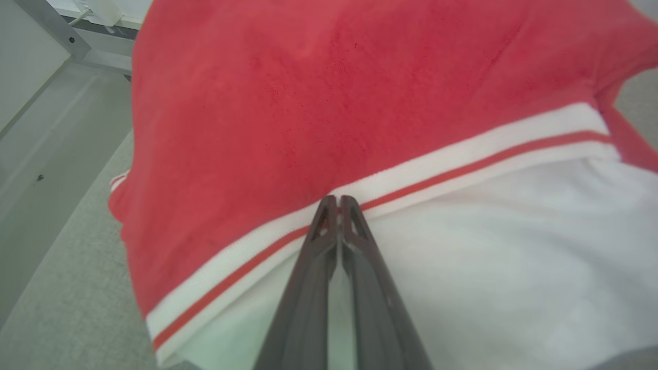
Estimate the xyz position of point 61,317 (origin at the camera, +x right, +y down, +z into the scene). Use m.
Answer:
(-0.123, 0.065, 0.108)

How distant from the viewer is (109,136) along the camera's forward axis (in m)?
0.55

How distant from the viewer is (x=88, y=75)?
0.63 m

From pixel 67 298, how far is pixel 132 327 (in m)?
0.04

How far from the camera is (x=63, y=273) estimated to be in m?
0.12

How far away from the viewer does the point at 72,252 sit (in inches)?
4.79

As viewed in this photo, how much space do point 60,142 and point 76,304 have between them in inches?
26.26

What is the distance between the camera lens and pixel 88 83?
0.63m

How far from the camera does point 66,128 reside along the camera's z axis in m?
0.56

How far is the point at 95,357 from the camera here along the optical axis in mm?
100

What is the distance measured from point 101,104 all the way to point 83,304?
2.280 ft

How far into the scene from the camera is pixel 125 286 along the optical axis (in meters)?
0.11

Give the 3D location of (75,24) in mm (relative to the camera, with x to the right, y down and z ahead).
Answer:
(-676, -411, 629)

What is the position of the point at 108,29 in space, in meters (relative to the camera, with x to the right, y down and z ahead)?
(-0.594, -0.402, 0.647)

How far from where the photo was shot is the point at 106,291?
0.11m
